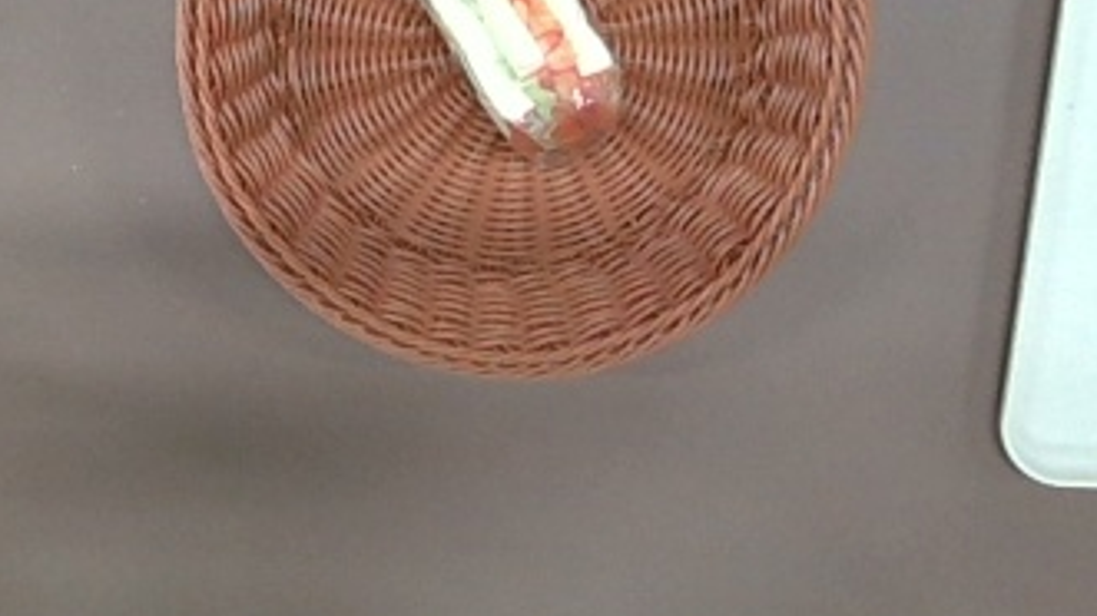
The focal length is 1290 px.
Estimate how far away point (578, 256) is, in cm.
60.9
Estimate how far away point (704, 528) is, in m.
0.65
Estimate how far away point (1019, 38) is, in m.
0.58
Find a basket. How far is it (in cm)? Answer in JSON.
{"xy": [356, 160], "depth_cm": 60.6}
